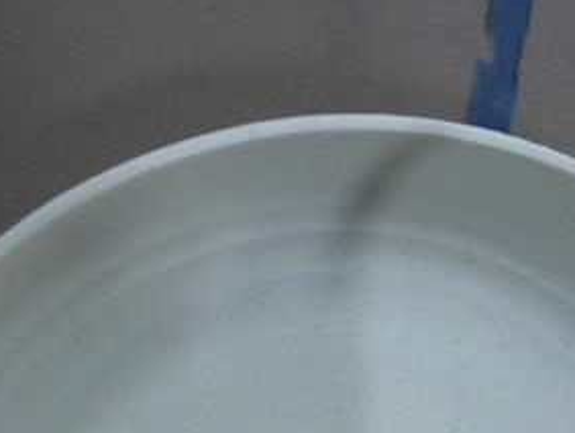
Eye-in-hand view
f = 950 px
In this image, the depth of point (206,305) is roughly seven inches.
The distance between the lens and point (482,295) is eight inches.
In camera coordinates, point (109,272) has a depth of seven inches.
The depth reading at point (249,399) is seven inches.
